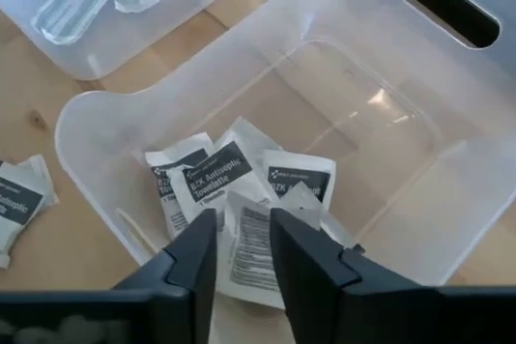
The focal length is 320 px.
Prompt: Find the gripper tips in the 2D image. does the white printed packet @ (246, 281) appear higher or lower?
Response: lower

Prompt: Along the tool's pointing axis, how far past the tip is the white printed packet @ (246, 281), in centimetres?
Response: 4.1 centimetres

